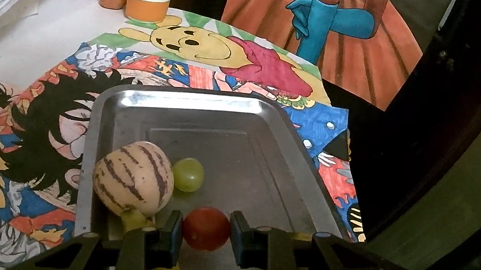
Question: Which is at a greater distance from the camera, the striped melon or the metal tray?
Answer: metal tray

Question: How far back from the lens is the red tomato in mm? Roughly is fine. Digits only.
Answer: 136

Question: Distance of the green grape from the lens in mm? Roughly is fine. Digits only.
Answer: 200

